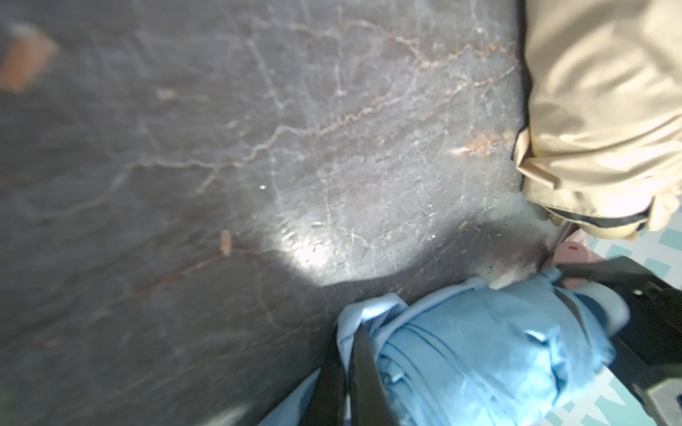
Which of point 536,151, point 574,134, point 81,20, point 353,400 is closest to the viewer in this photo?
point 81,20

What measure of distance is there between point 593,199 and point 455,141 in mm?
80

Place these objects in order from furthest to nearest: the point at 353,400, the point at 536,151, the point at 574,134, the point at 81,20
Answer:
1. the point at 536,151
2. the point at 574,134
3. the point at 353,400
4. the point at 81,20

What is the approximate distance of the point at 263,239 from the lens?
0.060 metres

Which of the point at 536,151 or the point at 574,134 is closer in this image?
the point at 574,134

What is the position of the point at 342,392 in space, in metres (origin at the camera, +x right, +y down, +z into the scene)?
(0.000, 0.048, 0.065)

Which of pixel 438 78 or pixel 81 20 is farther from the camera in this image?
pixel 438 78

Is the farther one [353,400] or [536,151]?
[536,151]

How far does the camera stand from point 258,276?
6.3cm

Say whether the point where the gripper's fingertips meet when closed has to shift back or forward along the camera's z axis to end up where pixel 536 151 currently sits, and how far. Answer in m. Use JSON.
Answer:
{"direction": "forward", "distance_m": 0.027}

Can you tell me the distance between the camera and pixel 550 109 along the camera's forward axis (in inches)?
3.78

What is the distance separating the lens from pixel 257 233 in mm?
59

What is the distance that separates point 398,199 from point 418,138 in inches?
0.81

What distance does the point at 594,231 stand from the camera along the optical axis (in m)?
0.139

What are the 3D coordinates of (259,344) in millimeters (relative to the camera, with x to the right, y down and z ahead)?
(-26, 39, 72)

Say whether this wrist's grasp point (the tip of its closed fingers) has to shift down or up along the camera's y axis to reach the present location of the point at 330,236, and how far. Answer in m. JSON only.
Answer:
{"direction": "up", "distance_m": 0.042}

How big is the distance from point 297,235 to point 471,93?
3.11 inches

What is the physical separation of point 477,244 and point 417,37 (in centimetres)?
11.7

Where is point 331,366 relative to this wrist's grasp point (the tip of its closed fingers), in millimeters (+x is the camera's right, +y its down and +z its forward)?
(-4, -6, -24)

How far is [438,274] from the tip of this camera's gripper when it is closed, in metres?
0.060

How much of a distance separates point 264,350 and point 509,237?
6.85 inches

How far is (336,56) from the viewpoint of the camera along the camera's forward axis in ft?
0.179

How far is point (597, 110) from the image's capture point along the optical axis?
0.268 feet

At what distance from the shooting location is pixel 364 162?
0.231 feet

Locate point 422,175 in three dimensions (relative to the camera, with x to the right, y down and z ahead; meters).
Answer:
(0.029, -0.011, 0.089)

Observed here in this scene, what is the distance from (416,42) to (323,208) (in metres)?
0.050

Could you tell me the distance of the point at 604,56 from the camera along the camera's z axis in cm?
7.1
